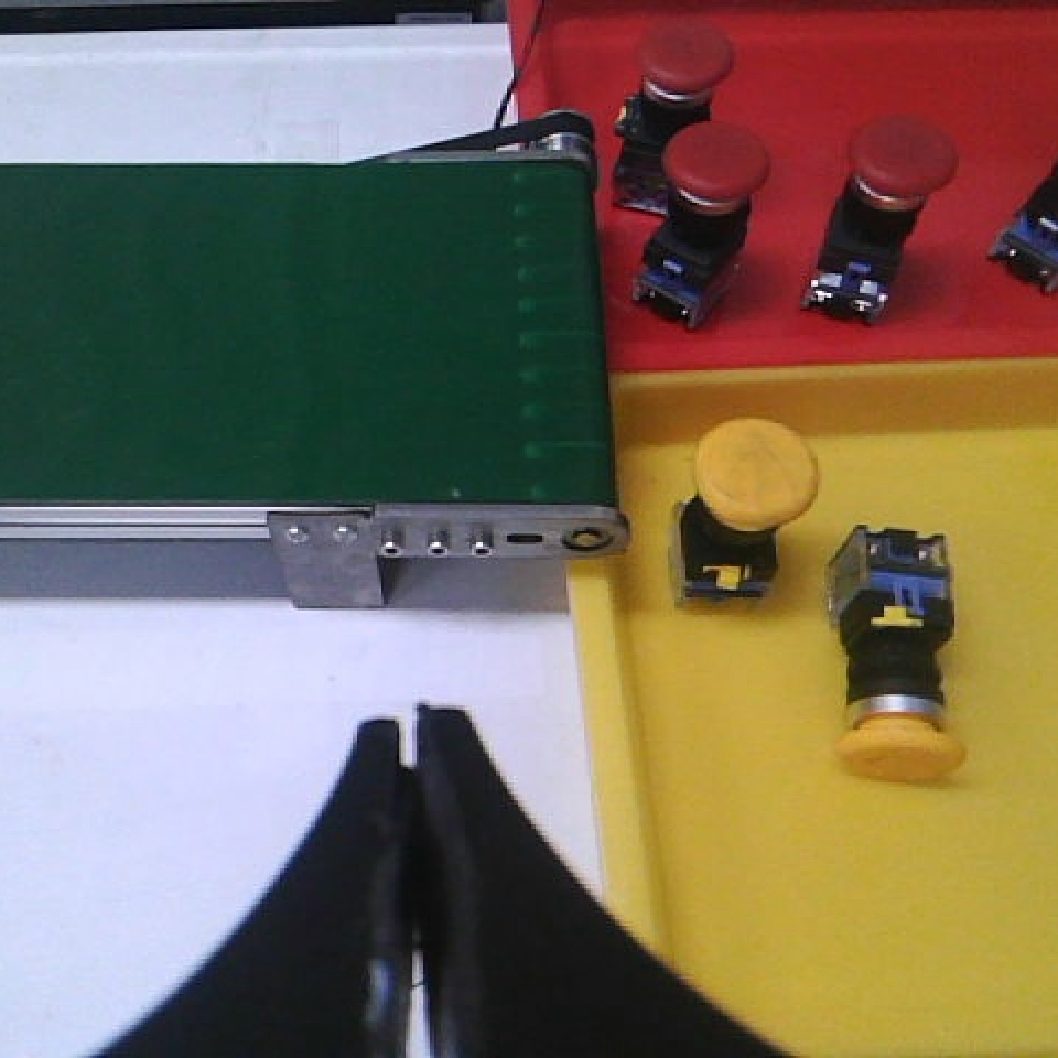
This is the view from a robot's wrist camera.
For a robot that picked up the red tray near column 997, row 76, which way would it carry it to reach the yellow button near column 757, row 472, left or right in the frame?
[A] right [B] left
[B] left
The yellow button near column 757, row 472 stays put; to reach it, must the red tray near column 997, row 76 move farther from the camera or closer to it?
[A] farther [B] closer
[B] closer
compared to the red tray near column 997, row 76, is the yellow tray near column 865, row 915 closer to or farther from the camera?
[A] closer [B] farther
[A] closer
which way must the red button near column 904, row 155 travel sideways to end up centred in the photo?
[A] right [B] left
[B] left
